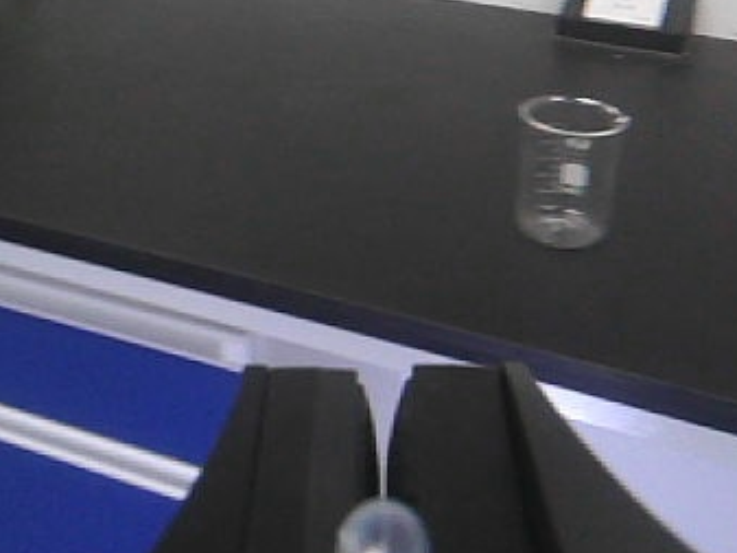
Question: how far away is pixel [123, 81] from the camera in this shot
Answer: The depth is 41.5 inches.

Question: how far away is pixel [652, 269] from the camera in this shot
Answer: The depth is 30.1 inches.

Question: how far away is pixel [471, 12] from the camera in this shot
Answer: The depth is 51.1 inches.

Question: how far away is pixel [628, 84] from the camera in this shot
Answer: The depth is 43.2 inches.

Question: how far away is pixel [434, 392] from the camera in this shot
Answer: The depth is 4.5 inches.

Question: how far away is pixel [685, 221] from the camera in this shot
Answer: The depth is 32.8 inches.

